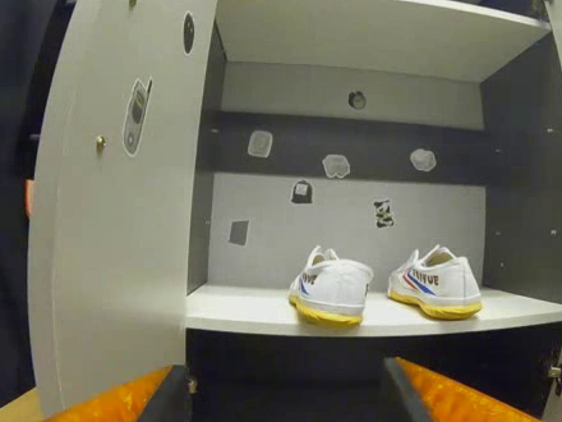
(1) Nearer to camera: the surface at (461,14), or the surface at (342,195)?
Solution: Pretty sure it's the surface at (461,14).
(2) Nearer to camera: the surface at (540,24), or the surface at (383,102)?
Solution: Pretty sure it's the surface at (540,24).
(3) Nearer to camera: the surface at (480,27), or the surface at (240,226)?
Solution: Pretty sure it's the surface at (480,27).
(4) what depth is the surface at (245,64) at
Solution: The camera is 628 mm from the surface at (245,64).
(5) Could you work out the distance between the surface at (245,64) and the surface at (461,14)?
Solution: Somewhere around 352 mm.
